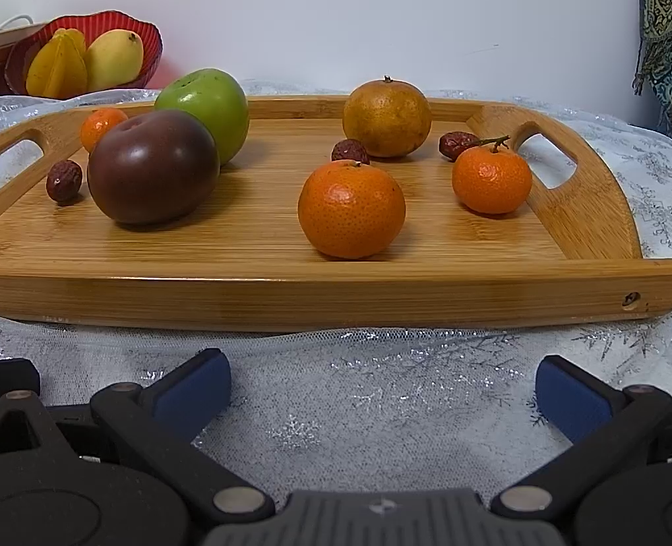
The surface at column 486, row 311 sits 7 in from the camera.
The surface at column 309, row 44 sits 26 in from the camera.
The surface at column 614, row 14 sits 23 in from the camera.
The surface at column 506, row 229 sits 9 in from the camera.
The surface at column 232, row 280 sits 6 in from the camera.
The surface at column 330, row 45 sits 26 in from the camera.
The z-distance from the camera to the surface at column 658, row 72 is 20 in.
